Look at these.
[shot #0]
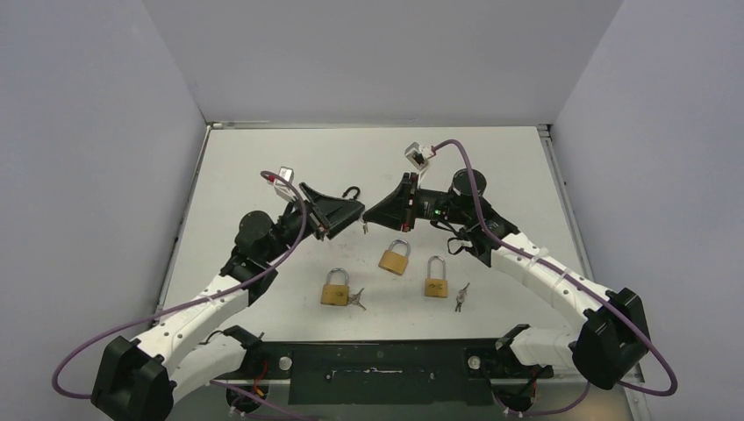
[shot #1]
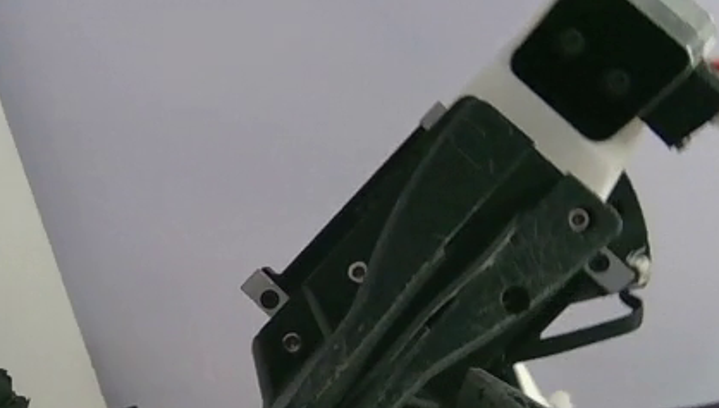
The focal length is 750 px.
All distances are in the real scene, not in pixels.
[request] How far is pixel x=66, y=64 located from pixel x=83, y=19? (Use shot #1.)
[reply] 4.9 cm.
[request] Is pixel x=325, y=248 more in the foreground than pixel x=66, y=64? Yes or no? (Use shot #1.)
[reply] Yes.
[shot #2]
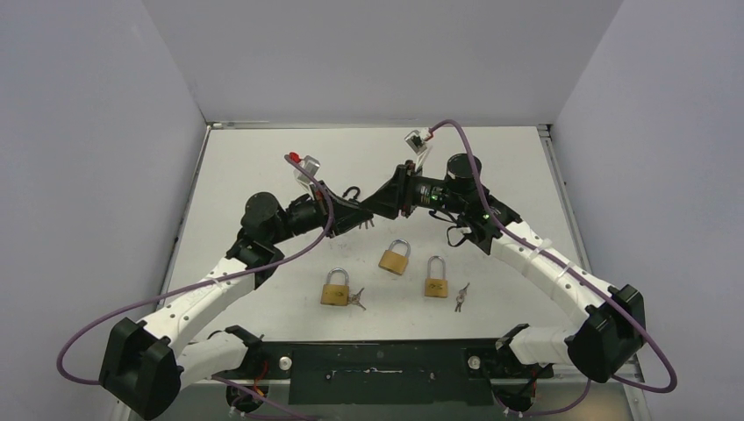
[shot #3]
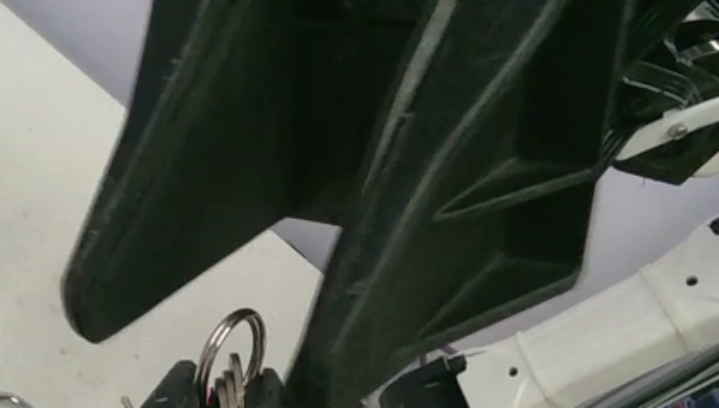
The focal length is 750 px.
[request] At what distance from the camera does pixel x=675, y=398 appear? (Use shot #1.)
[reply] 87.4 cm.
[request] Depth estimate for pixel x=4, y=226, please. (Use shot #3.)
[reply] 51.9 cm.
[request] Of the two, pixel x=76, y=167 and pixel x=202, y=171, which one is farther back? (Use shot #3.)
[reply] Pixel x=76, y=167.
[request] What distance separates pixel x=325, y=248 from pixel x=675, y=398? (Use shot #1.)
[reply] 75.1 cm.
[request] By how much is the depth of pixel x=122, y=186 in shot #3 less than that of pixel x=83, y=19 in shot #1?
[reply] 62.6 cm.
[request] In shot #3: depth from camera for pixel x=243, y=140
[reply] 16.3 cm.
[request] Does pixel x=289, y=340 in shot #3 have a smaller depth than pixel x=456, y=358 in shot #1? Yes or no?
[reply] No.
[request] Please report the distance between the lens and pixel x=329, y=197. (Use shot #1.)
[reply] 79.6 cm.
